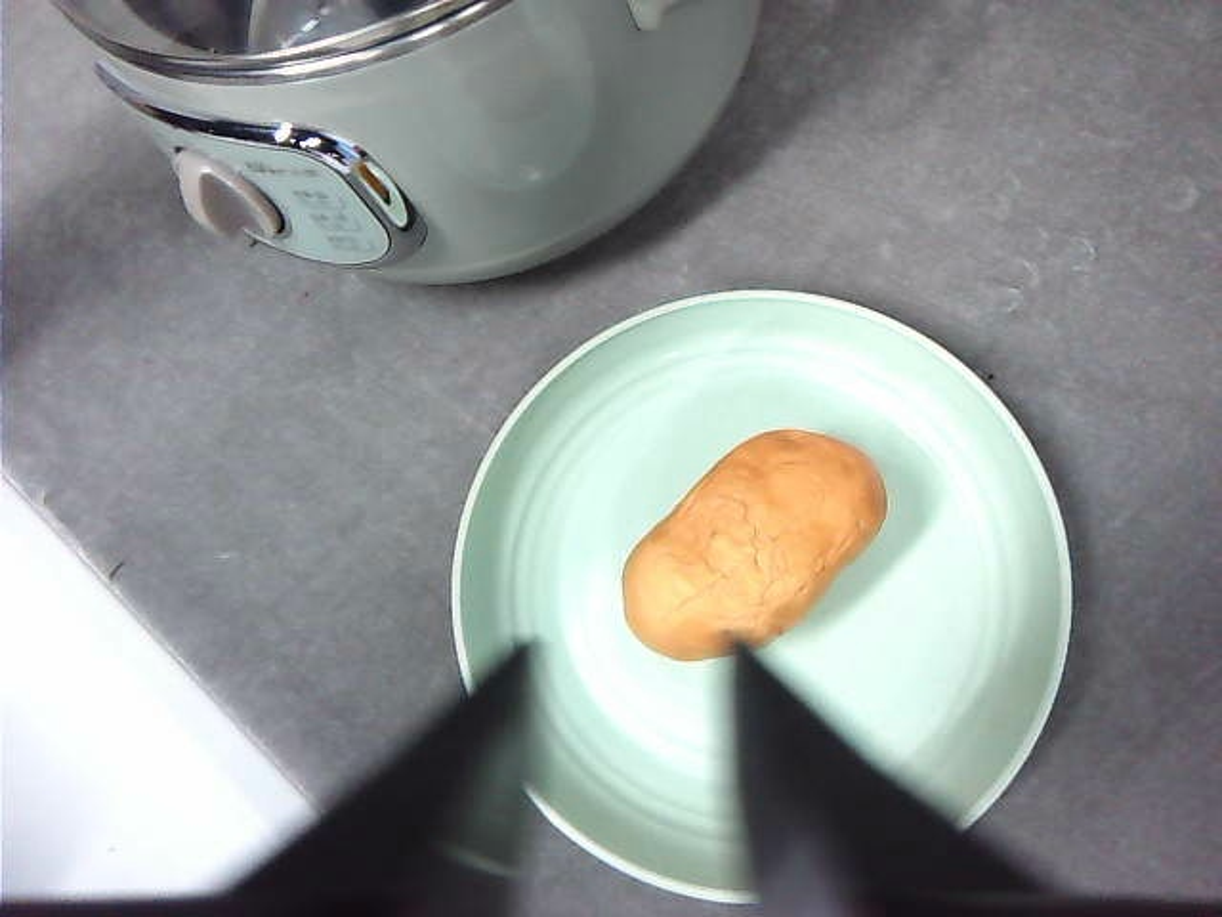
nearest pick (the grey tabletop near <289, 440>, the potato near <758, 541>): potato
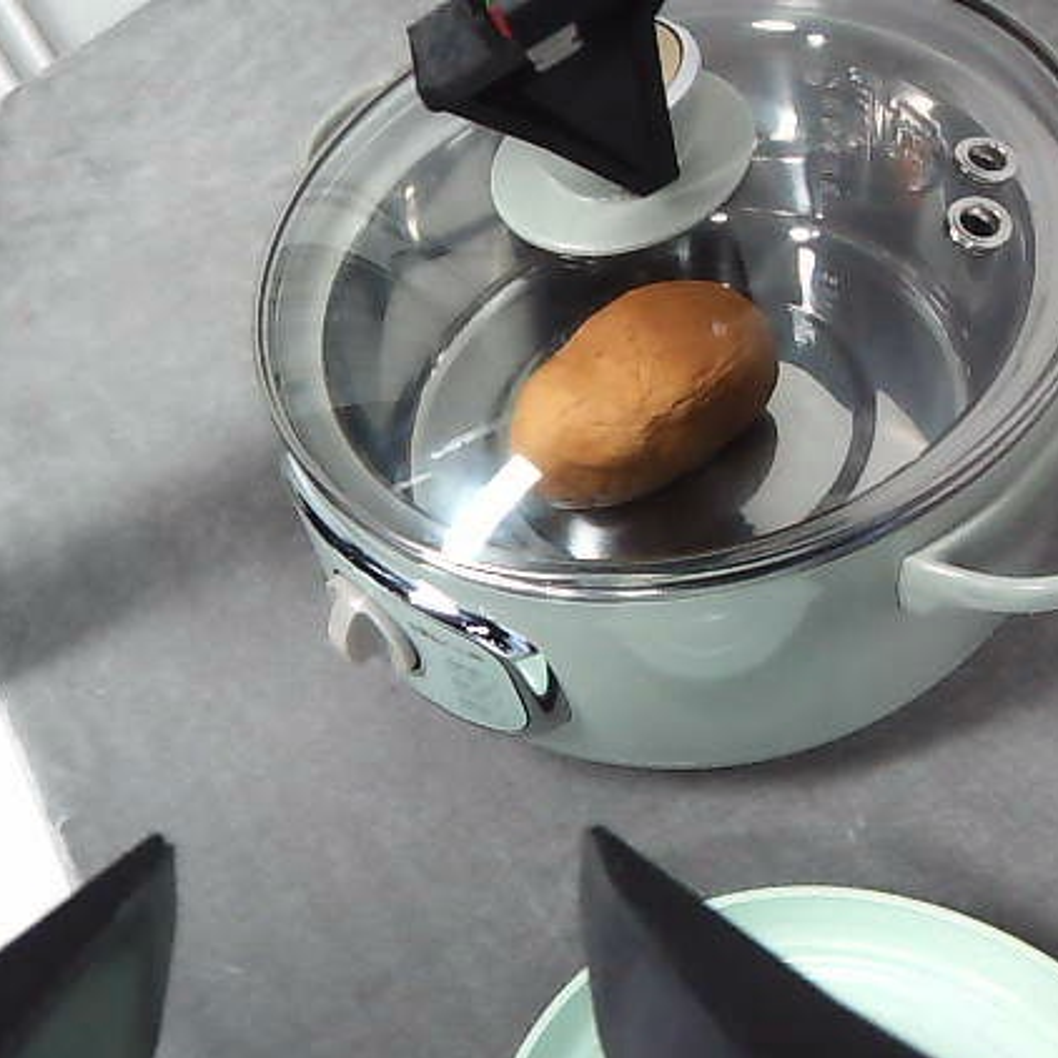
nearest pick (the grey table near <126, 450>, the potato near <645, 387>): potato
